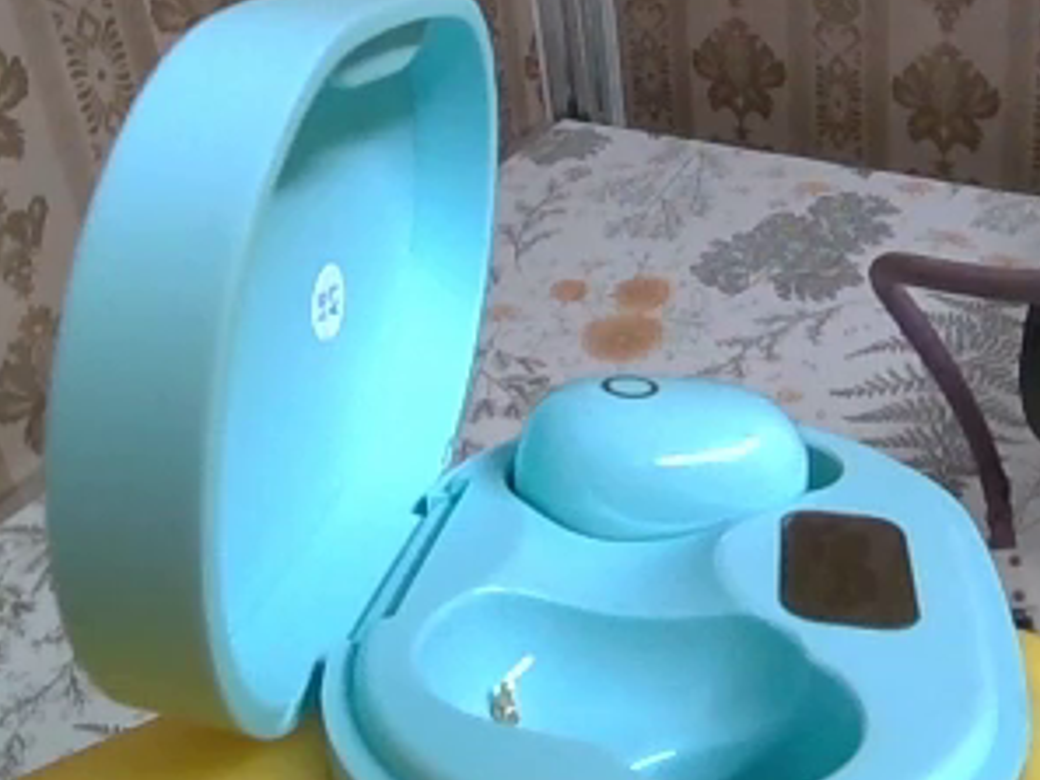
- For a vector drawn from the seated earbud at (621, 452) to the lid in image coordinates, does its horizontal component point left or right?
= left
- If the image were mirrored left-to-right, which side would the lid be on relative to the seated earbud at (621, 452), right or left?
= right
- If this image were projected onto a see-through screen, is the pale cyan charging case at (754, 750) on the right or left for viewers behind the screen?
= left
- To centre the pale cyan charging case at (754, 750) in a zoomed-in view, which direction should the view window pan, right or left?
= right
